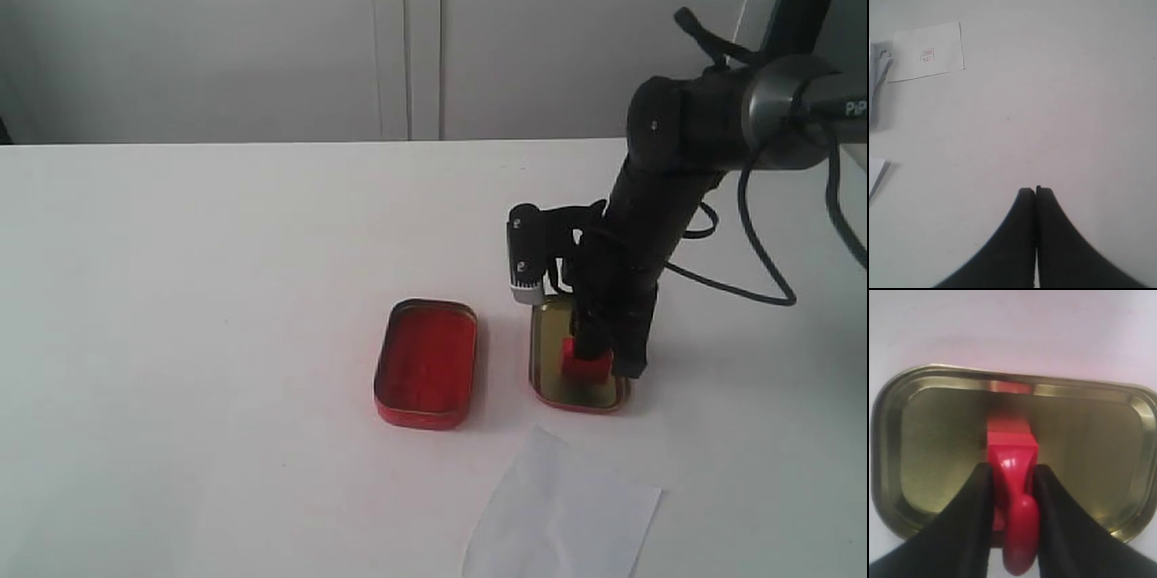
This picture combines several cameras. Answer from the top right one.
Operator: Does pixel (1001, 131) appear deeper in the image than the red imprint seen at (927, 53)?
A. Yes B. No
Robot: B.
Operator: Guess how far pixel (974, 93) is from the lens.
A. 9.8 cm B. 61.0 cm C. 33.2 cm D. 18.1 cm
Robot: C.
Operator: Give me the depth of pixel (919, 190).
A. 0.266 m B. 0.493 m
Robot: A.
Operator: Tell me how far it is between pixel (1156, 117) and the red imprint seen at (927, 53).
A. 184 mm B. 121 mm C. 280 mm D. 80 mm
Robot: C.
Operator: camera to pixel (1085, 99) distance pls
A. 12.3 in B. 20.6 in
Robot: A.
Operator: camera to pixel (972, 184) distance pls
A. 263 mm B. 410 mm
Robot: A.
